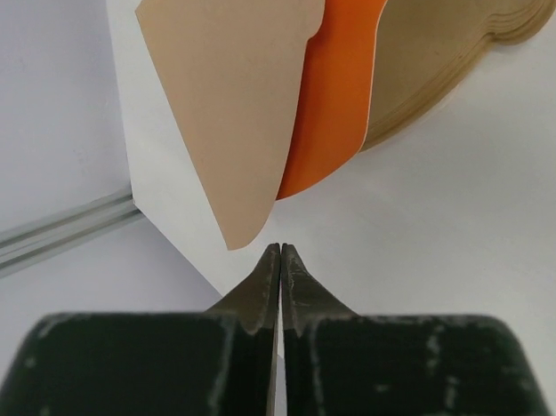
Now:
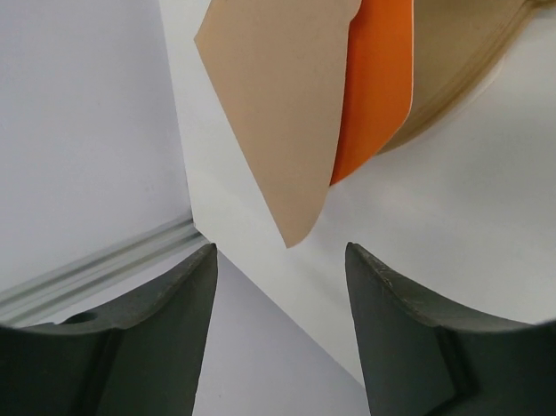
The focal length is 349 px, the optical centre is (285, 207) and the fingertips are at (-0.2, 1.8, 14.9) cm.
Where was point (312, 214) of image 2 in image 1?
[256, 225]
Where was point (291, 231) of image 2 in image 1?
[233, 236]
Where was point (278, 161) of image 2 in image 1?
[224, 165]
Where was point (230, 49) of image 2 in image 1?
[176, 33]
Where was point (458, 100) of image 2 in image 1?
[411, 121]
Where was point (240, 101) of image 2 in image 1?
[185, 93]
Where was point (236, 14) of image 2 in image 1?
out of view
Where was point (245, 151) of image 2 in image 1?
[188, 147]
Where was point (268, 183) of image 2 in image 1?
[212, 186]
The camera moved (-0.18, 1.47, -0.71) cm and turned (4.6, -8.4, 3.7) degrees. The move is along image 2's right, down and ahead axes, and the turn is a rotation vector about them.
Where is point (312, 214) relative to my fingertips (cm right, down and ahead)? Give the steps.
In image 1: (256, 225)
Lens distortion: small
Without the rotation = (256, 225) rotated by (-4.6, 8.4, -3.7) degrees = (309, 253)
Disparity in y = 253 - 214 = 39 px
Pixels from centre = 253 - 207 = 46 px
Depth = (focal length · move down - pixels from centre · move ahead) / disparity = (349 · 1.47 - 46 · (-0.71)) / 39 = (513.03 - (-32.66)) / 39 = 545.69 / 39 = 14.0 cm
Right of the camera = (x - centre x) · depth / focal length = (312 - 285) · 14.0 / 349 = 1.1 cm
Down from the camera = (y - centre y) · depth / focal length = (214 - 207) · 14.0 / 349 = 0.3 cm
From the fingertips = (right, down, depth) - fingertips = (1.1, 0.3, 14.0) - (-0.2, 1.8, 14.9) = (1.3, -1.5, -0.9) cm
Between the fingers? maybe
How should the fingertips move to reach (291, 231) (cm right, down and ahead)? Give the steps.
In image 1: (233, 236)
Lens distortion: small
Without the rotation = (233, 236) rotated by (-4.6, 8.4, -3.7) degrees = (287, 266)
Disparity in y = 266 - 231 = 35 px
Pixels from centre = 266 - 207 = 59 px
Depth = (focal length · move down - pixels from centre · move ahead) / disparity = (349 · 1.47 - 59 · (-0.71)) / 35 = (513.03 - (-41.89)) / 35 = 554.92 / 35 = 15.9 cm
Right of the camera = (x - centre x) · depth / focal length = (291 - 285) · 15.9 / 349 = 0.3 cm
Down from the camera = (y - centre y) · depth / focal length = (231 - 207) · 15.9 / 349 = 1.1 cm
From the fingertips = (right, down, depth) - fingertips = (0.3, 1.1, 15.9) - (-0.2, 1.8, 14.9) = (0.5, -0.7, 1.0) cm
Between the fingers? maybe
